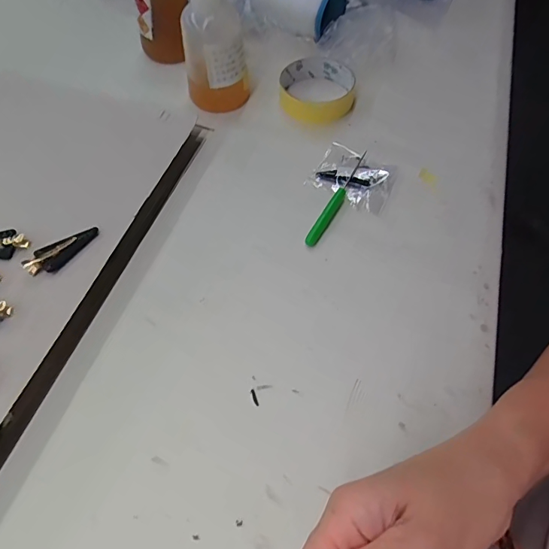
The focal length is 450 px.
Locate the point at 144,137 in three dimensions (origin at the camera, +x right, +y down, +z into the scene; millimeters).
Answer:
(-124, -131, 424)

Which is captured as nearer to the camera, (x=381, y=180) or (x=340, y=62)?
(x=381, y=180)

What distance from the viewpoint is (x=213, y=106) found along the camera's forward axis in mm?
472

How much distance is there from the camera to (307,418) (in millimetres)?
306

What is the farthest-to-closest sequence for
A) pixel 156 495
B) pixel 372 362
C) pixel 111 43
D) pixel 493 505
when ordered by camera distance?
pixel 111 43 > pixel 372 362 > pixel 156 495 > pixel 493 505

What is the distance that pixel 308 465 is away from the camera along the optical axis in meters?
0.290

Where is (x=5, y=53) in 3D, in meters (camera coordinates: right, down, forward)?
(-0.350, -0.288, 0.580)

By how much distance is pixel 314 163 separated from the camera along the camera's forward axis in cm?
43.9

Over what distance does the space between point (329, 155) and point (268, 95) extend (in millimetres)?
113

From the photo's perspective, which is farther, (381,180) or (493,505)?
(381,180)

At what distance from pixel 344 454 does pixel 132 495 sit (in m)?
0.138

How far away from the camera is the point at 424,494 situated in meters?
0.212

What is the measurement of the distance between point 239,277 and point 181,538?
0.187m

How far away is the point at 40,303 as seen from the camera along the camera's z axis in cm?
33.1

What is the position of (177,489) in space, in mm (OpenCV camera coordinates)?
(-61, 137, 283)

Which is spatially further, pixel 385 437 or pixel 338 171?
pixel 338 171

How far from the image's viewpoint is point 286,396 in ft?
1.030

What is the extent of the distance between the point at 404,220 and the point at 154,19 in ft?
1.123

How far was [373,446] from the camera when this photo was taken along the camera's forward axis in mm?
294

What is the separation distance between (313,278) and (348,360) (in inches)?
2.91

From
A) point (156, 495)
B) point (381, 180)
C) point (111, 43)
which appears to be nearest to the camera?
point (156, 495)

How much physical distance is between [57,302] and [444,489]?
283mm

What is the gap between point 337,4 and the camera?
1.656ft
